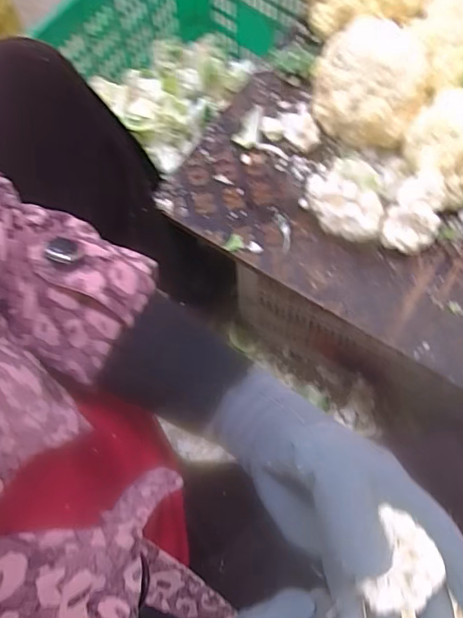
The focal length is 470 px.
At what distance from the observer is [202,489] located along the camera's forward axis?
0.432m

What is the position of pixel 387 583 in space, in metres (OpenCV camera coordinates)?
(0.090, 0.158, 0.236)

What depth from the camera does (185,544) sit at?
1.300 ft

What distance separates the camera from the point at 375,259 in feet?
2.335

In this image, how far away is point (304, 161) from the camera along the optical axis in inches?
31.17

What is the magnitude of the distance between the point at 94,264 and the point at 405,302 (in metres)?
0.489

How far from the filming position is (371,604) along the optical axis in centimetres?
23.2

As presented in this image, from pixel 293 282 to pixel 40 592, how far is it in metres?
0.552

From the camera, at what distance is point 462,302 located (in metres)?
0.683

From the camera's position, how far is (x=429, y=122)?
2.346 feet

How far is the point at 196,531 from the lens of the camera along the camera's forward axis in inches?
15.94

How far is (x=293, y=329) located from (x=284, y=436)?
62.3 centimetres

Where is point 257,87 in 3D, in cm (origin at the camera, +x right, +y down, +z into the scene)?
(5.4, -33.3, 85.7)

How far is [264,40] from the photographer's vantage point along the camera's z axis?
1162 mm

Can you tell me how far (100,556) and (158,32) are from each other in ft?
3.803

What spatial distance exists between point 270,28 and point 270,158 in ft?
1.531

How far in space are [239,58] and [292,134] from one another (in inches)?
20.43

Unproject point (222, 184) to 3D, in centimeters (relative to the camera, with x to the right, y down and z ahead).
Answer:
(-0.4, -17.0, 77.6)
